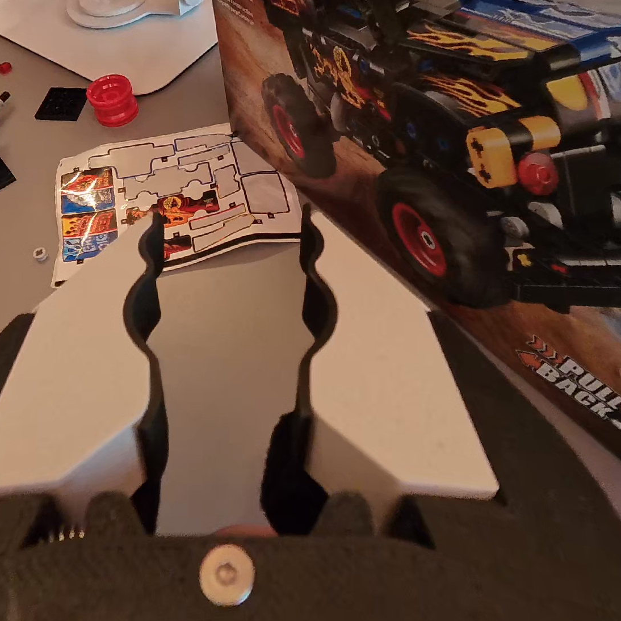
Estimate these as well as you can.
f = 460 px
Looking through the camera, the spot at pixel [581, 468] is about 7.5 cm away.
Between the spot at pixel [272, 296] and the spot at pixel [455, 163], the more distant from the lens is the spot at pixel [272, 296].
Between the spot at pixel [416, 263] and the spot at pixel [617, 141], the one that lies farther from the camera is the spot at pixel [416, 263].
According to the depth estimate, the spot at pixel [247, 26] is 20.1 cm from the camera.
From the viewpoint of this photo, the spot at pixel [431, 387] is 8.3 cm away.
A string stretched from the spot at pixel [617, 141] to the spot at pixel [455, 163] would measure 5.0 cm.
